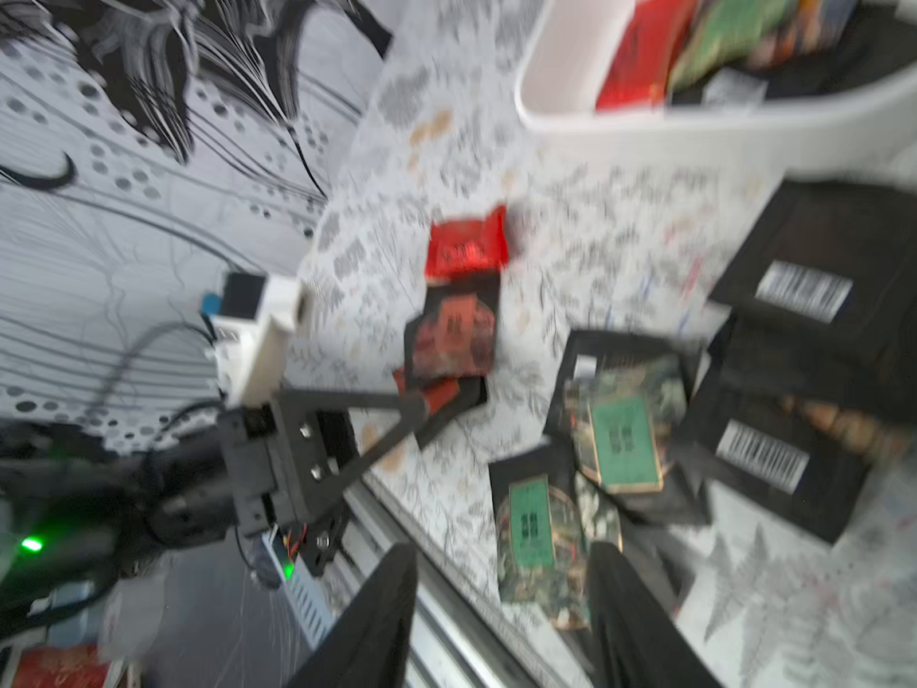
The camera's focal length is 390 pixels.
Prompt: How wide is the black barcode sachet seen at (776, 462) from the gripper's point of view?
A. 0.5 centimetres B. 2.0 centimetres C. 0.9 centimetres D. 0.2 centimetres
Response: B

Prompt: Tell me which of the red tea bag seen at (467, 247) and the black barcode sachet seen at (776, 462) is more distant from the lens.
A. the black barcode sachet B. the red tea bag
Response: B

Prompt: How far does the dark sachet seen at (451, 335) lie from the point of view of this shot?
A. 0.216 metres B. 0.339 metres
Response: B

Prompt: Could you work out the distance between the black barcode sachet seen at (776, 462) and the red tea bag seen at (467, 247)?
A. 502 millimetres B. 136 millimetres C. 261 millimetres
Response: C

